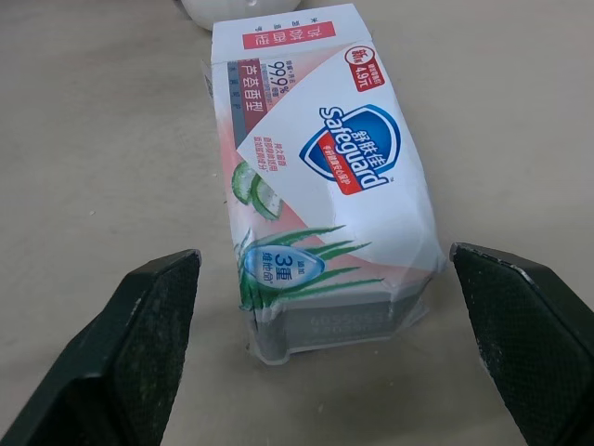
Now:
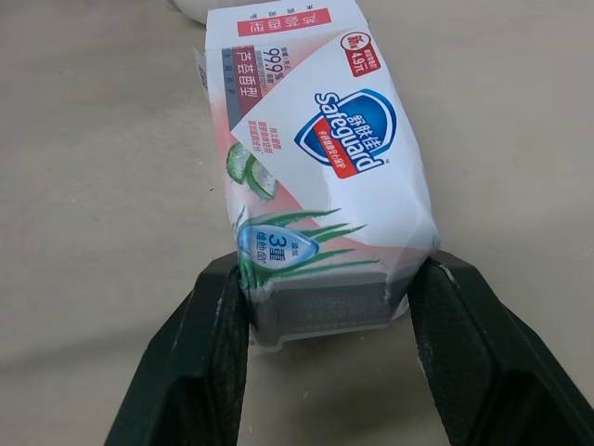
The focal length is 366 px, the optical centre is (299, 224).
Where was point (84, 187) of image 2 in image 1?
[102, 198]
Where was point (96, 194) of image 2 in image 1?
[114, 206]
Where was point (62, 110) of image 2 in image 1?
[77, 120]
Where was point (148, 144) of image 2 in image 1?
[162, 155]
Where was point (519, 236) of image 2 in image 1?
[524, 248]
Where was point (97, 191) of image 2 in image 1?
[115, 203]
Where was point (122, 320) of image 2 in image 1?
hidden
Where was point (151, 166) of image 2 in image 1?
[166, 178]
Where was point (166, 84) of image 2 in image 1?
[178, 94]
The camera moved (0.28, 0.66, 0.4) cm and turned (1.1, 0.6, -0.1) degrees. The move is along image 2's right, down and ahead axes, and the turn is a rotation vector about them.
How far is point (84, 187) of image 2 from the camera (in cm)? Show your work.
Match in image 1: (102, 198)
Lens distortion: small
Without the rotation = (102, 198) rotated by (-1.1, -0.6, 0.1) degrees = (97, 205)
Parallax in y = 205 - 187 = 18 px
Pixels from centre = 205 - 224 = -19 px
Depth = (focal length * move down - pixels from centre * move ahead) / parallax = (366 * 0.66 - (-19) * 0.4) / 18 = (241.56 - (-7.6)) / 18 = 249.16 / 18 = 13.8 cm
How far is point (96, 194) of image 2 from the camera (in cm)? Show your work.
Match in image 1: (114, 206)
Lens distortion: small
Without the rotation = (114, 206) rotated by (-1.1, -0.6, 0.1) degrees = (109, 213)
Parallax in y = 213 - 194 = 19 px
Pixels from centre = 213 - 224 = -11 px
Depth = (focal length * move down - pixels from centre * move ahead) / parallax = (366 * 0.66 - (-11) * 0.4) / 19 = (241.56 - (-4.4)) / 19 = 245.96 / 19 = 12.9 cm
